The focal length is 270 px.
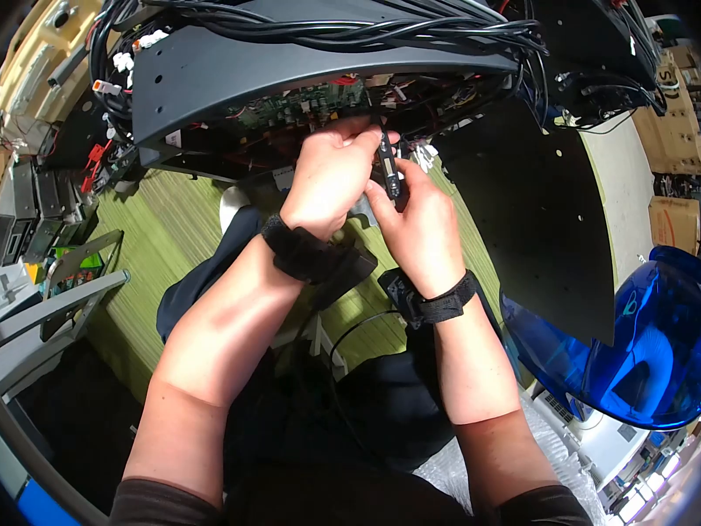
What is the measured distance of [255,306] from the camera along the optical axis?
0.637ft

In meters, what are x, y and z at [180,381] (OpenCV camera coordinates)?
(-0.148, 0.104, 0.185)

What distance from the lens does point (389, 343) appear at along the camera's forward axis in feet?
2.669

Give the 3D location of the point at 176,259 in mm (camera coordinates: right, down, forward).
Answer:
(-544, -11, 718)

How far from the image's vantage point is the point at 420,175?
0.783ft

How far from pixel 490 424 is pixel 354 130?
35.2cm

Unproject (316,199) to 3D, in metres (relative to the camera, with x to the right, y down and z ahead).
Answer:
(-0.025, -0.046, 0.192)

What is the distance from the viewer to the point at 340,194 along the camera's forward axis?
0.196 meters

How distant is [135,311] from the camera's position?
74.1 cm

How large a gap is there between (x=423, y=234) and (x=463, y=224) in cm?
26.0

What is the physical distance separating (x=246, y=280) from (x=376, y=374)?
0.296 m

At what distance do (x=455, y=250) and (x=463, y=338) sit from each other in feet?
0.275

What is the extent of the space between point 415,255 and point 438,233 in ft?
0.093

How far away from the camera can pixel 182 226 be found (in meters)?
0.698

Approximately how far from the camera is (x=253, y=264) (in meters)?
0.192

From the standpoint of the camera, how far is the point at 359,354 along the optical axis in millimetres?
839

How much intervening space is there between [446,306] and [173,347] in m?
0.240

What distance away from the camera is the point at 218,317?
188mm
